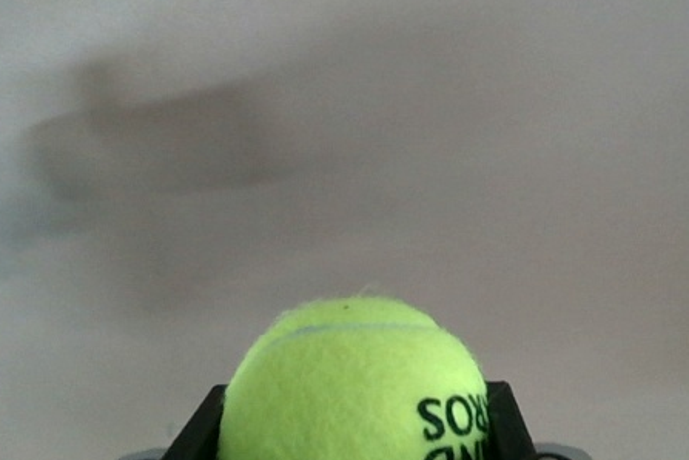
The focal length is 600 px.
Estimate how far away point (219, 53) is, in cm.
43.2
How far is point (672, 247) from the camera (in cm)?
42.6
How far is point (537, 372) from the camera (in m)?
0.482
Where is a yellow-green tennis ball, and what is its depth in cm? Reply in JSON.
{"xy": [353, 445], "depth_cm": 11.8}
